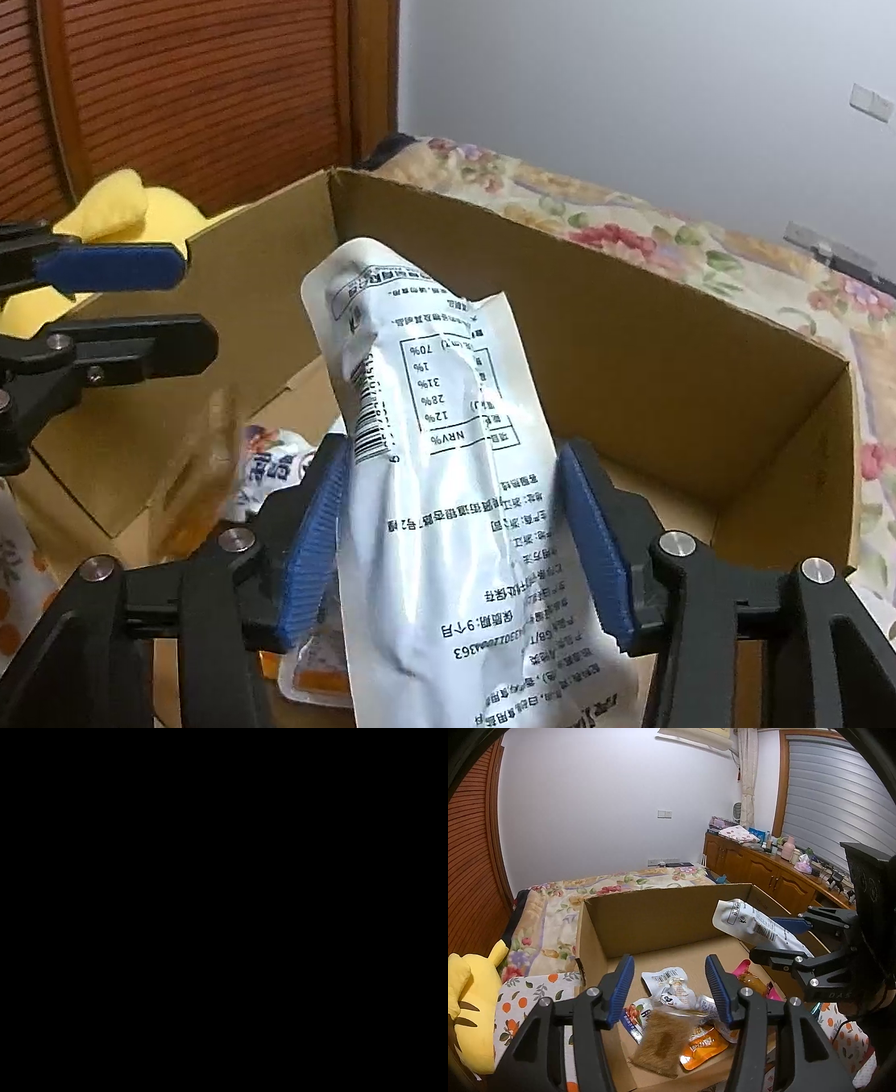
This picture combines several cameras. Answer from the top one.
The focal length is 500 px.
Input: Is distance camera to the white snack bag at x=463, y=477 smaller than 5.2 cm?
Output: no
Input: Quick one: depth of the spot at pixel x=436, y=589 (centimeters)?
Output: Estimated at 10.3 cm.
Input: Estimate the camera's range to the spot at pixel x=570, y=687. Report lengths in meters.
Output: Depth: 0.102 m.
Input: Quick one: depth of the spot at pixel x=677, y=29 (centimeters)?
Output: That's 131.2 cm.
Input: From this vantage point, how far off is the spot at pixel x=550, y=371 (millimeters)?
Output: Somewhere near 270 mm.
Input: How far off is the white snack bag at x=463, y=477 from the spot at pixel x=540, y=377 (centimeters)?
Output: I get 17.0 cm.
